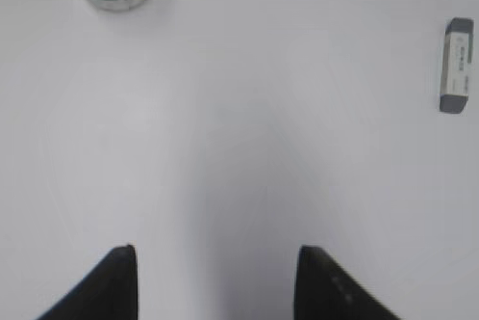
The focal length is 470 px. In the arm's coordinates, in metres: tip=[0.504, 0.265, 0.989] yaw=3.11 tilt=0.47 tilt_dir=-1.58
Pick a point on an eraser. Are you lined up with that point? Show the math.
Eraser: at (459, 35)
Spot straight below the gripper: (214, 229)
Error right in the image: about 0.171 m
Error up in the image: about 0.137 m
Image right, in the arm's axes = (cos(yaw), sin(yaw)) = (cos(3.11), sin(3.11)) = (-1.000, 0.032)
Image up, in the arm's axes = (-sin(yaw), cos(yaw)) = (-0.032, -1.000)
Move = error right * image right + error up * image up = 0.171 * (-1.000, 0.032) + 0.137 * (-0.032, -1.000) = (-0.175, -0.132) m
Goal = tip + move = (0.504, 0.265) + (-0.175, -0.132) = (0.329, 0.133) m
Length of the move = sqrt((-0.175)^2 + (-0.132)^2) = 0.219 m
Lined up (within 0.02 m)? 0.219 >= 0.02, so no
